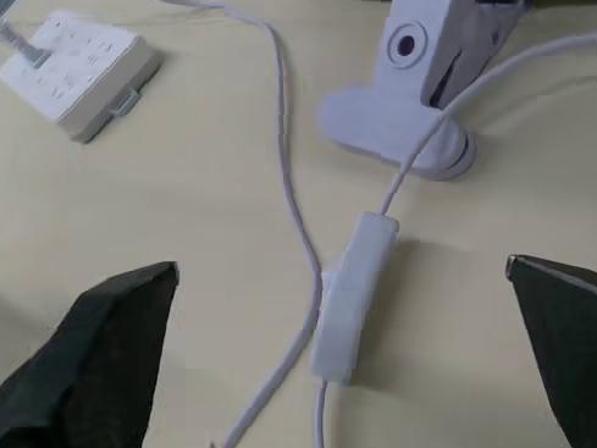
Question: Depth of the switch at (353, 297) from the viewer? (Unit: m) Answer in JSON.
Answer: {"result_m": 0.165}

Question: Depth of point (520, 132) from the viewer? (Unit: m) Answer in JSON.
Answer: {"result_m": 0.196}

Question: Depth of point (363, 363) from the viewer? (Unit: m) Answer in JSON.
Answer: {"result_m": 0.173}

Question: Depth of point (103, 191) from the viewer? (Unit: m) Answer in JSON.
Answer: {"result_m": 0.306}

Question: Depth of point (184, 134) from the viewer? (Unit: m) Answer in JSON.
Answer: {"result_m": 0.297}

